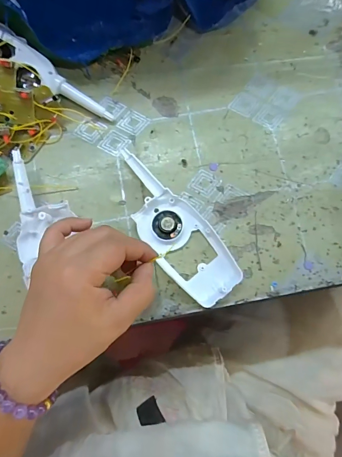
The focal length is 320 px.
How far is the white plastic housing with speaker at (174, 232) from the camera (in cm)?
30.6
